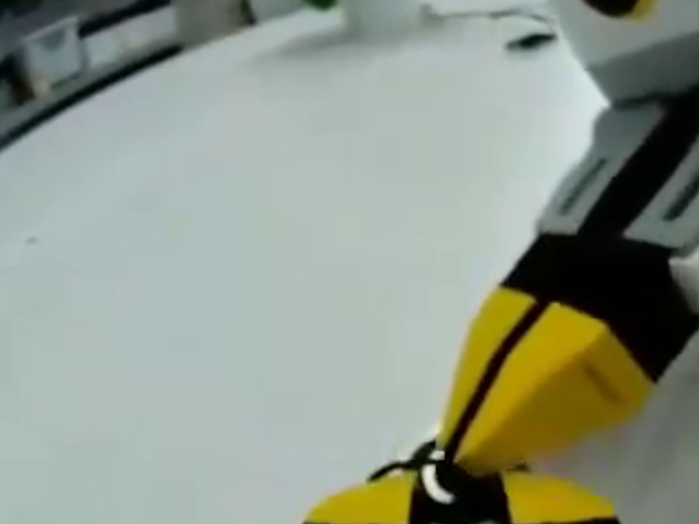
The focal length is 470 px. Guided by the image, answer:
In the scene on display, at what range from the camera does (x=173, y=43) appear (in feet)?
7.183

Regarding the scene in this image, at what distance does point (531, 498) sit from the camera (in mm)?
89

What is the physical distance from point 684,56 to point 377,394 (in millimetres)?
155

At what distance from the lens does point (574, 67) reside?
474mm

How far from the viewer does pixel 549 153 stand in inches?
11.91

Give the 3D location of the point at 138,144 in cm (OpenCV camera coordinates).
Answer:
(-24.7, -13.0, 49.1)

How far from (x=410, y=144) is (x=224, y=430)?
0.252 meters

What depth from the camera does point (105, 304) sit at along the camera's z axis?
253 millimetres

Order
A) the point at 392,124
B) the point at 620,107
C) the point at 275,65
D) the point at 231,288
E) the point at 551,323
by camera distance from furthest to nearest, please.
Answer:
the point at 275,65, the point at 392,124, the point at 231,288, the point at 620,107, the point at 551,323

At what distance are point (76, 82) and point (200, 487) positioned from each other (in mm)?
2208

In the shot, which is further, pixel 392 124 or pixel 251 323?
pixel 392 124

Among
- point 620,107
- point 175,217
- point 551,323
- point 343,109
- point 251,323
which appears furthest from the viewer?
point 343,109

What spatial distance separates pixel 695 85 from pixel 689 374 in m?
0.110

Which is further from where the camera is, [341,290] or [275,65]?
[275,65]

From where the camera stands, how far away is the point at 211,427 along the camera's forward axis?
17.3 cm

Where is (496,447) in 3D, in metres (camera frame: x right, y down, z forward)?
(0.032, 0.043, 0.099)

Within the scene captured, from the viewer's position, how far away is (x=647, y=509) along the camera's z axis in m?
0.110

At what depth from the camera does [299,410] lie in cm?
17.3

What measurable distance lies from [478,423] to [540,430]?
0.015 metres

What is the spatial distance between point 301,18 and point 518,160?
3.560 ft

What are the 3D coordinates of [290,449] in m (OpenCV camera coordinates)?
(-0.023, 0.067, 0.160)

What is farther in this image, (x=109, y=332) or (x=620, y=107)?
(x=109, y=332)

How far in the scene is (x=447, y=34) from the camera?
68.8cm
